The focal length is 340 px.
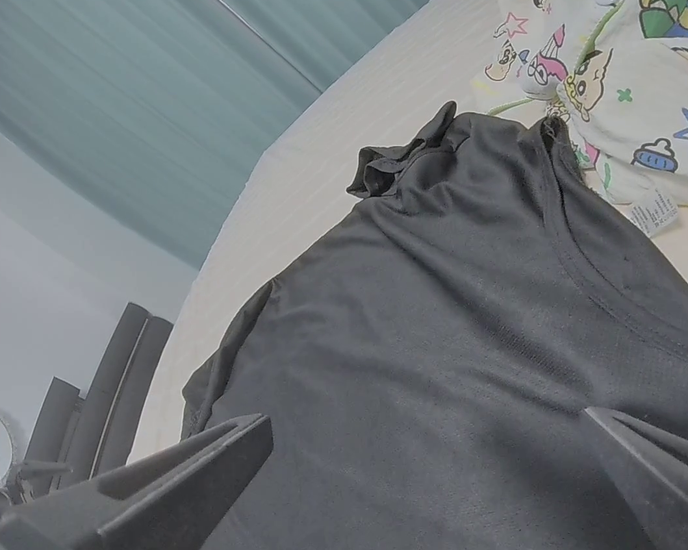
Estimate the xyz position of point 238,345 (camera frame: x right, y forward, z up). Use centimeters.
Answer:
(-13.6, 42.8, -9.0)

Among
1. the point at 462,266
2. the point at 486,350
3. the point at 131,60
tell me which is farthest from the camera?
the point at 131,60

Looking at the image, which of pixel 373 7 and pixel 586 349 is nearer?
pixel 586 349

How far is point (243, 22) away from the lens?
4.209 feet

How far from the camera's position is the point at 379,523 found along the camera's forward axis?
16.4 centimetres

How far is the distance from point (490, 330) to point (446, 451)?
68 millimetres

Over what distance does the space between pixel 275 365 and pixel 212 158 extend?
1.817 meters

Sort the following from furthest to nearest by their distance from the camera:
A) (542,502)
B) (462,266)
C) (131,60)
(131,60) → (462,266) → (542,502)

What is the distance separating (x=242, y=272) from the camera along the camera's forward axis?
0.622 metres

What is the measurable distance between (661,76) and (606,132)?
3.8cm

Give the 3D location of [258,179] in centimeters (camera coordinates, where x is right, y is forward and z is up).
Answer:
(-29.3, 111.7, 31.5)

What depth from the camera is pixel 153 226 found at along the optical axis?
224.8 centimetres

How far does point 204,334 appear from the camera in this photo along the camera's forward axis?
617 millimetres

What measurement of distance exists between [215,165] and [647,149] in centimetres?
206.4

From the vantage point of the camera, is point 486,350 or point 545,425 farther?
point 486,350

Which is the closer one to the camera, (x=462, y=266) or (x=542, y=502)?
(x=542, y=502)

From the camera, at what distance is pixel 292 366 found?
0.309 meters

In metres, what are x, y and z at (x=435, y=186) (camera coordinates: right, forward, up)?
(0.074, 0.261, 0.072)

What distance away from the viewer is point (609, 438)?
63 mm

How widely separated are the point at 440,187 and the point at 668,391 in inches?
8.33

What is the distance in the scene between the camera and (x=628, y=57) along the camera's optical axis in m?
0.101

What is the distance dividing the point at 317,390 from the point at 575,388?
0.193 m

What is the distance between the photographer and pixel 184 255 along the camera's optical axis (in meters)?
2.440
